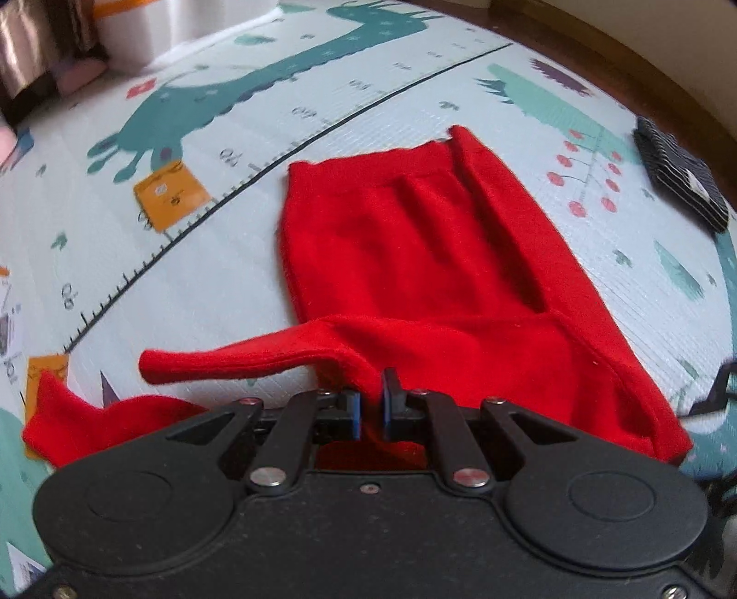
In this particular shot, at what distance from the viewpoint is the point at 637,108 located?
0.569 meters

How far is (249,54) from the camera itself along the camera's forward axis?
0.433 metres

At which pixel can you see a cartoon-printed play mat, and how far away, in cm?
[368,120], 34.5 cm

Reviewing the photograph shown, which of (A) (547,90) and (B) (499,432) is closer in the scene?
(B) (499,432)

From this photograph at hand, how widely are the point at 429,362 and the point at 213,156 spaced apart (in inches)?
11.22

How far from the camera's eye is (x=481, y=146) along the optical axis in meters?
0.319

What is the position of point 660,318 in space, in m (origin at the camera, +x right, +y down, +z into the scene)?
(0.302, 0.022, 0.262)

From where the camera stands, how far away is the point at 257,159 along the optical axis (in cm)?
30.0

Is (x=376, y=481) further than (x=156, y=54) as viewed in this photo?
No

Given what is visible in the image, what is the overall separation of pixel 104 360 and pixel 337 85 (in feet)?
1.320

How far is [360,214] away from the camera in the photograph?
265 millimetres

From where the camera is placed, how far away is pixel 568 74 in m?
0.554

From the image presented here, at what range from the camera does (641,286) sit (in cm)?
27.8

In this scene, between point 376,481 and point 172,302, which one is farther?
point 172,302

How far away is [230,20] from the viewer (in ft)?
1.502

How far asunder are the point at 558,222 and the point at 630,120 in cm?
51.9

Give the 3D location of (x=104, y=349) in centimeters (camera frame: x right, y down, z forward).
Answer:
(-19.9, 4.0, 19.8)

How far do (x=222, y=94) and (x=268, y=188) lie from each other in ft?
0.709
